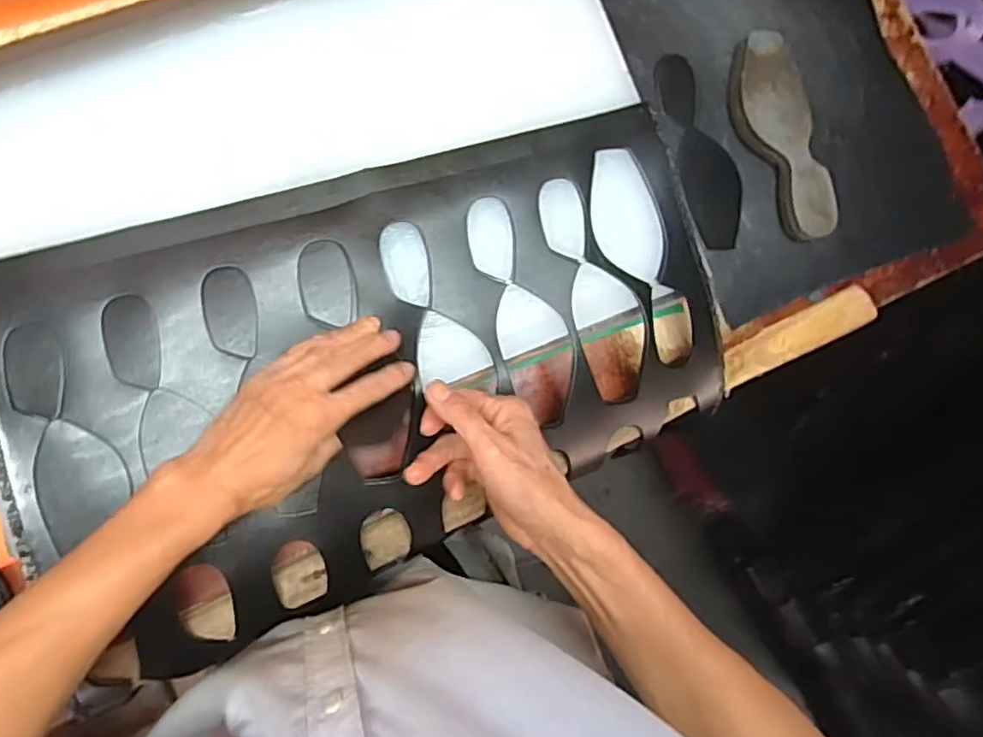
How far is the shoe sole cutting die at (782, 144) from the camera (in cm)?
59.5
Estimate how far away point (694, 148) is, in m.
0.605
